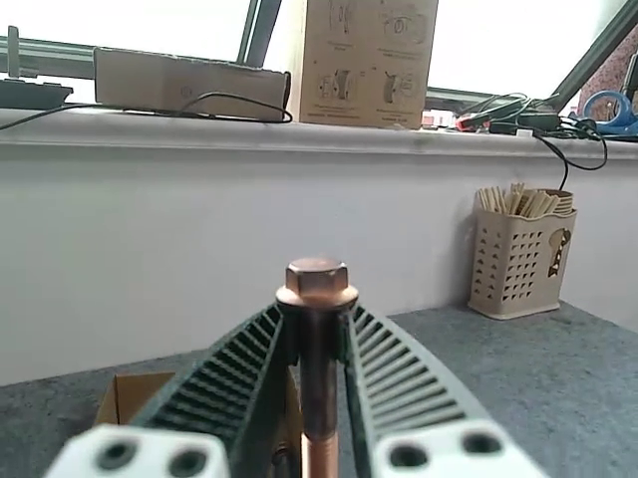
Comparing the spot at pixel column 506, row 343 with the sill @ column 299, row 136, the object at greater depth is the spot at pixel column 506, row 343.
The camera sees the white wall @ column 199, row 249 at a depth of 0.496 m.
The spot at pixel column 19, row 461 appears at a camera distance of 0.349 m.
Along the optical axis, the spot at pixel column 236, row 255 is offset behind the spot at pixel column 221, row 68 by 0.086 m.
The depth at the spot at pixel column 266, row 180 is 0.510 m.
The z-distance from the camera to the spot at pixel column 298, row 101 is 0.547 m.
The distance from the camera to the spot at pixel column 229, row 402 is 0.090 m.
